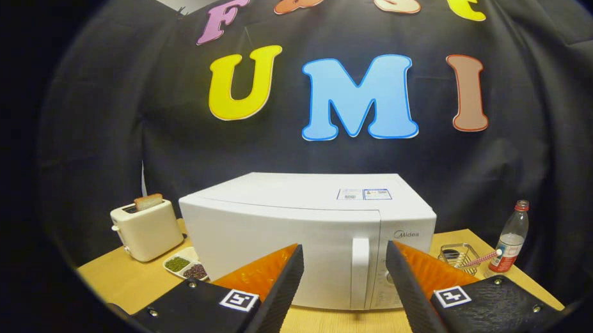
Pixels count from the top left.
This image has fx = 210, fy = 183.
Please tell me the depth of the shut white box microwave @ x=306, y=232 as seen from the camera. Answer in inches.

approximately 9.7 in

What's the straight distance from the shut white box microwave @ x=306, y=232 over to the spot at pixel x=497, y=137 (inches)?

approximately 26.4 in

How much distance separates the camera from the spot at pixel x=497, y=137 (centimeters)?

approximately 42.8 cm

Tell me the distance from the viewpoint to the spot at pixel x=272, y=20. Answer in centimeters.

approximately 62.8 cm

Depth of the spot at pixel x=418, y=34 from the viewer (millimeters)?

approximately 464 mm

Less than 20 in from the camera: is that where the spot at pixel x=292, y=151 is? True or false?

false

